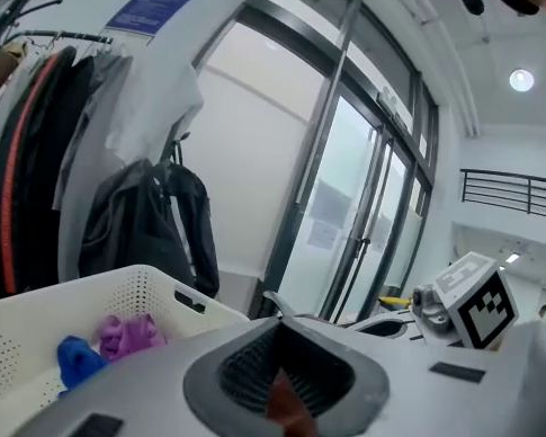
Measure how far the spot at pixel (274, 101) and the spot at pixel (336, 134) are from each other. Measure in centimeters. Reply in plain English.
The estimated distance from the spot at pixel (336, 134) to the spot at pixel (274, 101) is 58.5 centimetres.
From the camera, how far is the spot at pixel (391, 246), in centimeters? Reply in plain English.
The spot at pixel (391, 246) has a depth from the camera of 190.9 centimetres.
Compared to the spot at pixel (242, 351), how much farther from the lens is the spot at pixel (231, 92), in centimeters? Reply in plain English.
Compared with the spot at pixel (242, 351), the spot at pixel (231, 92) is farther from the lens by 91.5 centimetres.
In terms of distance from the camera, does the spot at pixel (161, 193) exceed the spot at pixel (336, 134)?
no
